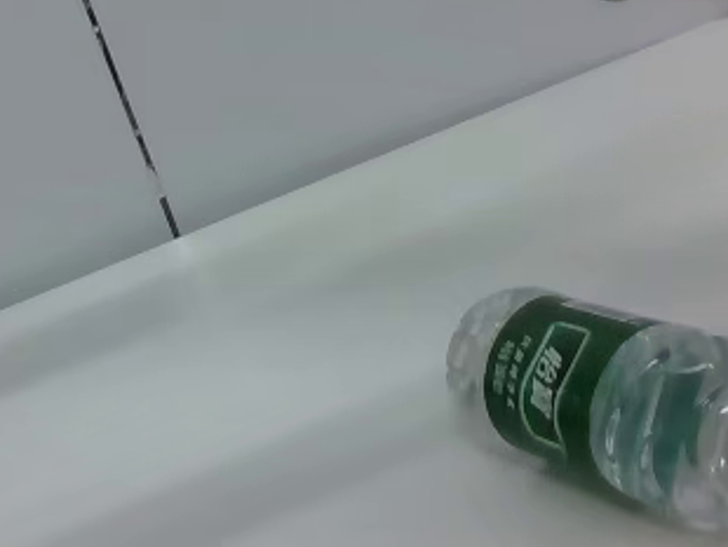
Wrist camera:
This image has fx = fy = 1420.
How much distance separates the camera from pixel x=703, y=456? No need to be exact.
approximately 454 millimeters
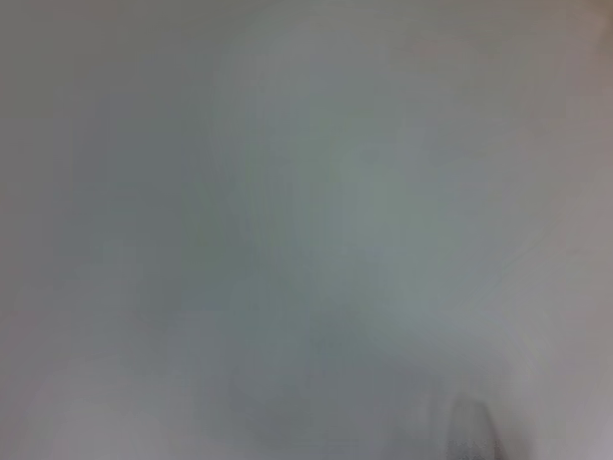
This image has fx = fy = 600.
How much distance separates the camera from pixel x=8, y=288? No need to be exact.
approximately 211 millimeters
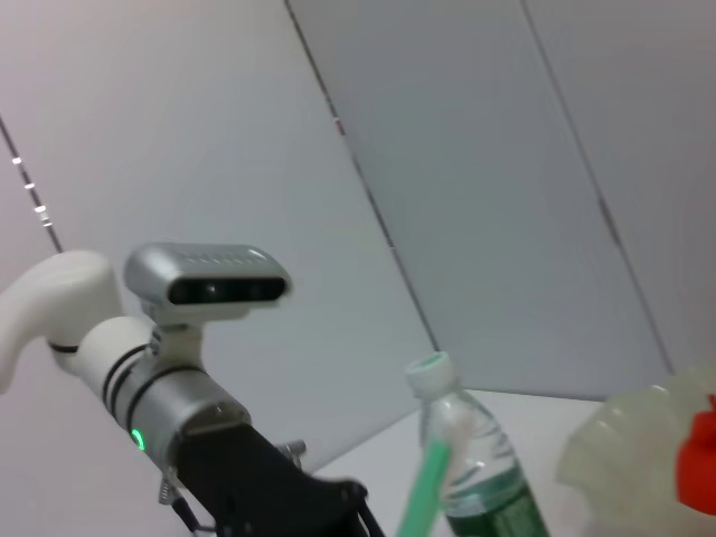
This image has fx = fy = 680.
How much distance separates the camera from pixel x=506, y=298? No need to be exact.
approximately 796 millimeters
